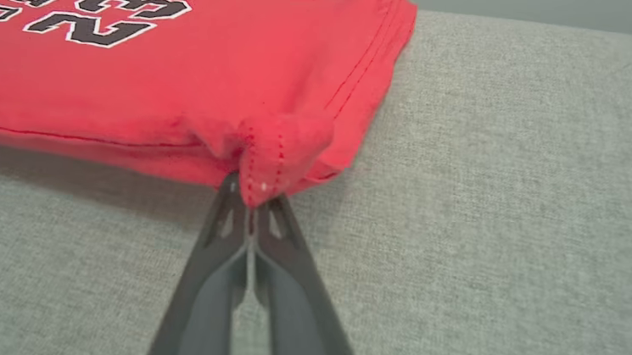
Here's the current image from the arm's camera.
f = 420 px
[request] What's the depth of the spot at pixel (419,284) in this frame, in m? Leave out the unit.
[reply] 0.169
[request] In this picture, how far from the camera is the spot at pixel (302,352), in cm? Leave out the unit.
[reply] 6.5
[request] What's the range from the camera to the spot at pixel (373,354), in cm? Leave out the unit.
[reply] 15.4
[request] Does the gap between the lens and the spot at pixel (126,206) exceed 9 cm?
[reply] yes
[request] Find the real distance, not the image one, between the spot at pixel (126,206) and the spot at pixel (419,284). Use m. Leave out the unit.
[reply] 0.123
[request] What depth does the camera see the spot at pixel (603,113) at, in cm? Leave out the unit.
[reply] 22.9
